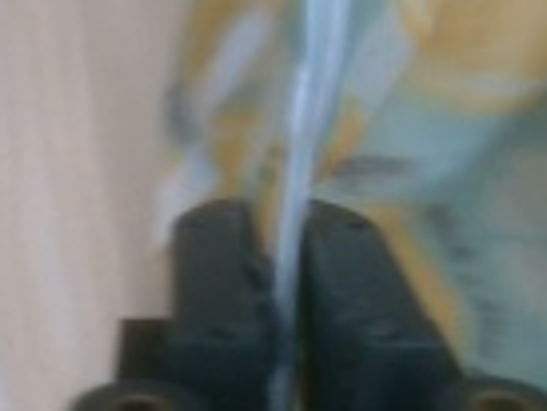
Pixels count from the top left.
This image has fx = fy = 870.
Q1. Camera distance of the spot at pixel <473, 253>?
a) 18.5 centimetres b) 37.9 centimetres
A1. a) 18.5 centimetres

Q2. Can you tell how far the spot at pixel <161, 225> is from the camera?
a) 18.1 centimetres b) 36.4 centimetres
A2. a) 18.1 centimetres

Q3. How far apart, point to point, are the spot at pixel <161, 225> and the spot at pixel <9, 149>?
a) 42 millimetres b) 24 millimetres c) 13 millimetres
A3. a) 42 millimetres

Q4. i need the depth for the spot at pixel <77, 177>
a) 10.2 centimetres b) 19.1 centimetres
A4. b) 19.1 centimetres

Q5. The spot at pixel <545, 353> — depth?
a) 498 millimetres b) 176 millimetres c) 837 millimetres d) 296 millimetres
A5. b) 176 millimetres

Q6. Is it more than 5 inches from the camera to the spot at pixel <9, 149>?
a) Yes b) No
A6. a) Yes

